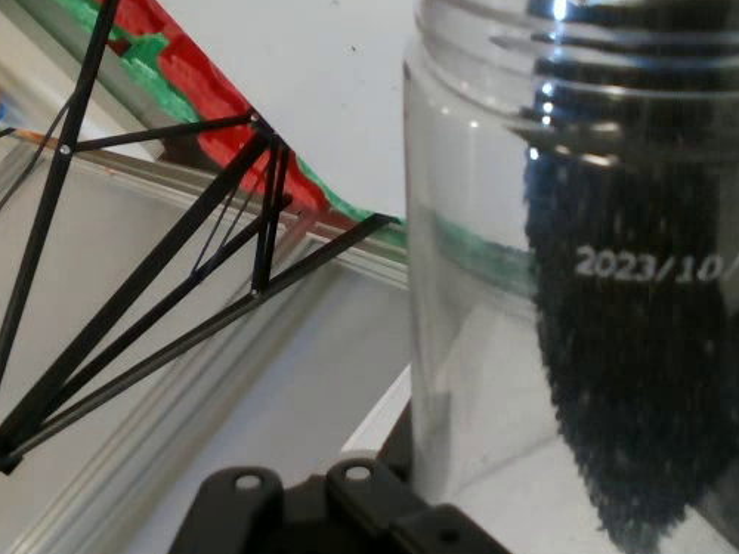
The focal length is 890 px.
(1) Of the spot at pixel <373, 396> and the spot at pixel <259, 336>, which one is farther from the camera? Answer in a sentence.
Solution: The spot at pixel <259, 336> is farther.
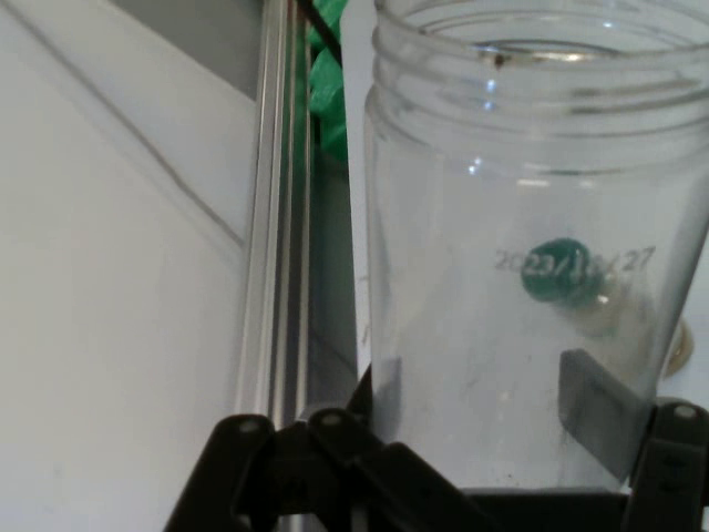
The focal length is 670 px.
(2) Of the spot at pixel <98, 103> and the spot at pixel <71, 459>, which one is farther from the camera? Answer in a sentence.
Solution: The spot at pixel <98, 103> is farther.
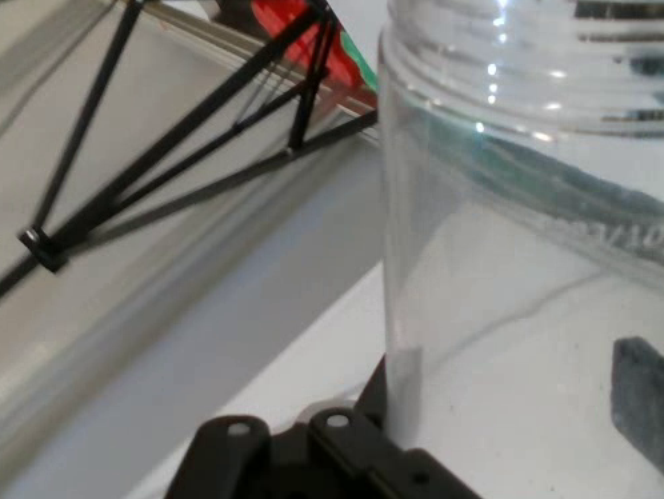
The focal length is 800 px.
(3) Of the spot at pixel <12, 378> and the spot at pixel <291, 26>, which one is farther from the camera? Answer in a sentence.
Solution: The spot at pixel <12, 378> is farther.
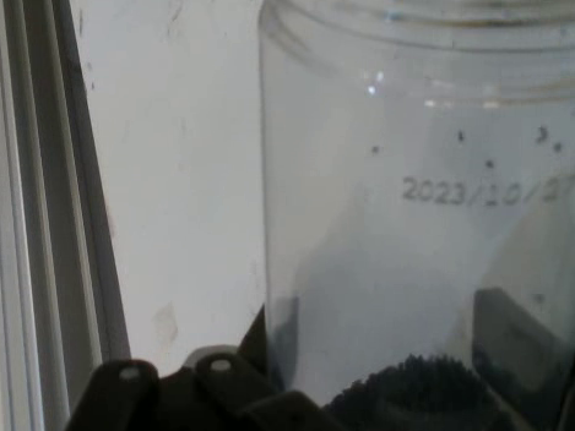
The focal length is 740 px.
(4) Of the spot at pixel <232, 158> and the spot at pixel <71, 387>, which one is farther from the camera? Answer in a sentence.
Solution: The spot at pixel <71, 387> is farther.
